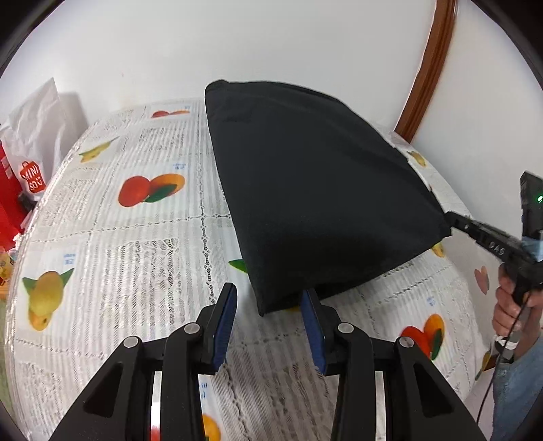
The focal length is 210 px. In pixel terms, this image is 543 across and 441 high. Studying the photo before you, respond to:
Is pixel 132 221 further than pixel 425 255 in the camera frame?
No

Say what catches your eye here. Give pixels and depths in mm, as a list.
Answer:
- black garment (316, 190): 166 mm
- fruit-print cloth (112, 237): 155 mm

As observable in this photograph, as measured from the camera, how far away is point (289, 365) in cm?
12.1

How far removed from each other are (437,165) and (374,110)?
0.292 meters

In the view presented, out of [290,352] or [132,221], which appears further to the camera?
[132,221]

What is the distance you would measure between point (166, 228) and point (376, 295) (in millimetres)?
200

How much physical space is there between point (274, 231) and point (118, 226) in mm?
150

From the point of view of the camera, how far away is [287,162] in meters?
0.181

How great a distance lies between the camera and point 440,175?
403 mm

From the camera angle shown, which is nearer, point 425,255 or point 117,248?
point 117,248

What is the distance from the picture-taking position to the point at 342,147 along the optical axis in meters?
0.210

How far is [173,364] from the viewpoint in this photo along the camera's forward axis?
55mm

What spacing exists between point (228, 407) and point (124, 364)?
3.25 inches

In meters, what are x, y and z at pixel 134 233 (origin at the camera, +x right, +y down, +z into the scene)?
(-0.121, 0.000, 0.163)

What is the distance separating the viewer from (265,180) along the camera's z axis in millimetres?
166

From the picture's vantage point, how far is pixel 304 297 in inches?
4.14

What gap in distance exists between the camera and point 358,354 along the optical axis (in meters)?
0.060

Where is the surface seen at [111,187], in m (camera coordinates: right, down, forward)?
(-0.184, -0.054, 0.191)
